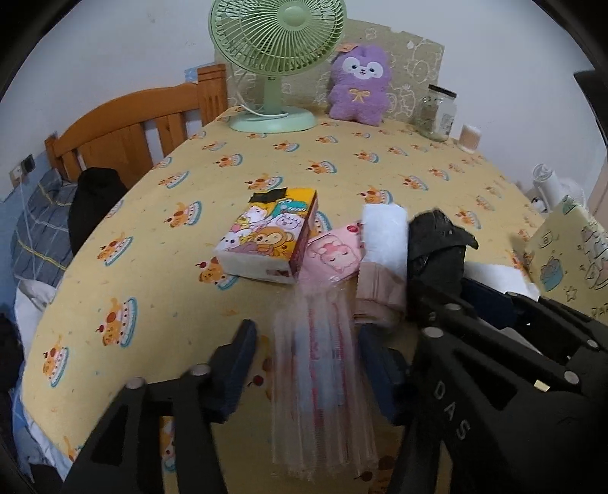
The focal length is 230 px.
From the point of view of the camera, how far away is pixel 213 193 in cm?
21.7

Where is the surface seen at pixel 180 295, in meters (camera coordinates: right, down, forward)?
(-0.083, 0.020, 0.137)

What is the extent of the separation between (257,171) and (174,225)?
11.4cm

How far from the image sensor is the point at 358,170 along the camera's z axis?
0.27 m

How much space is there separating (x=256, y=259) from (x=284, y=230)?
0.079 feet

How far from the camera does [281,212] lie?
0.15 meters

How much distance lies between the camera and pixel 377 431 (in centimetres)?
9.1

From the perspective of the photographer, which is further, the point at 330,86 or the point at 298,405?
the point at 330,86

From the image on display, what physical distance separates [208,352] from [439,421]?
0.374 ft

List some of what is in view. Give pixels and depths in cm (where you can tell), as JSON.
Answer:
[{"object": "beige roll", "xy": [380, 296], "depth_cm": 12.2}, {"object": "tissue box", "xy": [266, 243], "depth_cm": 13.2}, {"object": "white roll", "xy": [382, 236], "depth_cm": 14.7}, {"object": "clear packet", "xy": [323, 380]}, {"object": "pink packet", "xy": [334, 255], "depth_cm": 15.6}]

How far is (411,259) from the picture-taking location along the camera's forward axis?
14.2 centimetres

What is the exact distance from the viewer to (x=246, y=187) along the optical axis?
0.22 meters

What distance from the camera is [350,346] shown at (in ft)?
0.39

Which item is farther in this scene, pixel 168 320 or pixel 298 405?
pixel 168 320

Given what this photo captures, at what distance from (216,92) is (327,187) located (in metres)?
0.50

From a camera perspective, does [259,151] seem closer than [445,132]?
Yes

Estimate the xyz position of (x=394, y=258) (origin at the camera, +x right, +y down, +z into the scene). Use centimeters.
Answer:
(5.4, -0.4, 13.7)

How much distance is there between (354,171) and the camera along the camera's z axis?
0.26m
